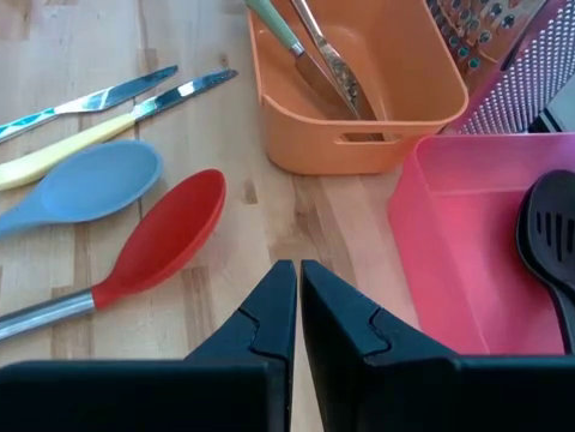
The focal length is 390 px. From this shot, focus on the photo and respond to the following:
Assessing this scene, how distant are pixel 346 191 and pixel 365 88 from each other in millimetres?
116

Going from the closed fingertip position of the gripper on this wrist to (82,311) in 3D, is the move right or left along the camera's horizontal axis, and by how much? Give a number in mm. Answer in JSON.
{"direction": "left", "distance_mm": 131}

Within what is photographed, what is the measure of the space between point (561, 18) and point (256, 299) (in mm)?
282

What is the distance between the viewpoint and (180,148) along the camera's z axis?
0.310 metres

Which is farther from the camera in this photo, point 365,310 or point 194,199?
point 194,199

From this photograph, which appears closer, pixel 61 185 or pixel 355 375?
pixel 355 375

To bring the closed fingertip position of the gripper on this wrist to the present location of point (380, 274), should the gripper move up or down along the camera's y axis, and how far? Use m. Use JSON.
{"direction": "down", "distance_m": 0.024}

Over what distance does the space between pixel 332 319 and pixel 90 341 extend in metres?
0.210

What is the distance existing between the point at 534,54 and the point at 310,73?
16.0 centimetres

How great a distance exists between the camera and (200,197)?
245 mm

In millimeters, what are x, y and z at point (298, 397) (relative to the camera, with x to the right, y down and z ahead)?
(7, 111, 240)

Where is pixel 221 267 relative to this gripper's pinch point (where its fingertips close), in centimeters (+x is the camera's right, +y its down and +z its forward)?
(-5.1, 1.7, 16.1)

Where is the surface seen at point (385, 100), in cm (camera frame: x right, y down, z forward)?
(8.9, -10.6, 36.1)

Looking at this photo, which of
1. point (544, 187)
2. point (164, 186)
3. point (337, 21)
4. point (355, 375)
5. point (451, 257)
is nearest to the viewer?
point (355, 375)

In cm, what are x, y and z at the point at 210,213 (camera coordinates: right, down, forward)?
(-4.6, -0.2, 22.8)

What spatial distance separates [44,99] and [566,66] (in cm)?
40.3

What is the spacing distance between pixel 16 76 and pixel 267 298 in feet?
1.156

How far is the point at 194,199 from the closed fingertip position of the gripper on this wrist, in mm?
154

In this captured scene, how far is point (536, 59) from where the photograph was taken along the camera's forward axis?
0.276 meters

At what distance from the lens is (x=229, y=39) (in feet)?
1.248

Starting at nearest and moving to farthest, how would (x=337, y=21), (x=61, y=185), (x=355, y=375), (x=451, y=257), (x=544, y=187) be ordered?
(x=355, y=375)
(x=451, y=257)
(x=61, y=185)
(x=544, y=187)
(x=337, y=21)

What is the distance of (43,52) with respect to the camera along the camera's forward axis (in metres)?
0.332

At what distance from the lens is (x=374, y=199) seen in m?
0.319

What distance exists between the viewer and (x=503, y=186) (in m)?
0.339

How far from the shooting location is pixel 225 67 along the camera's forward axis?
1.184ft

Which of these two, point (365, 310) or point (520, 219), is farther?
point (520, 219)

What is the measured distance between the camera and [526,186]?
344mm
